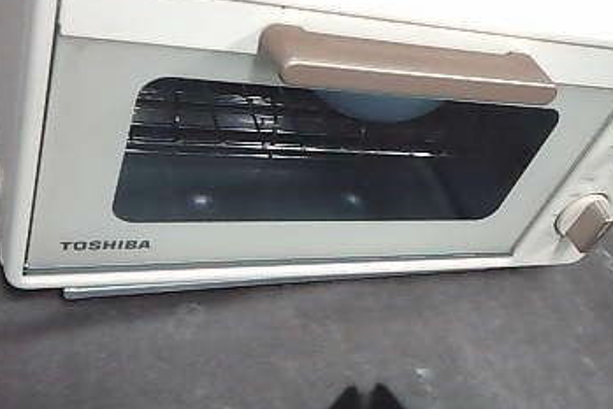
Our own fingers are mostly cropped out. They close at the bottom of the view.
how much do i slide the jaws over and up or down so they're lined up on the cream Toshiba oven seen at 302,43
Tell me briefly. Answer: Shift it 2.6cm left and 2.6cm up.
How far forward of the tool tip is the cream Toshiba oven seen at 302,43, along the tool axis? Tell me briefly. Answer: 20.7cm ahead.
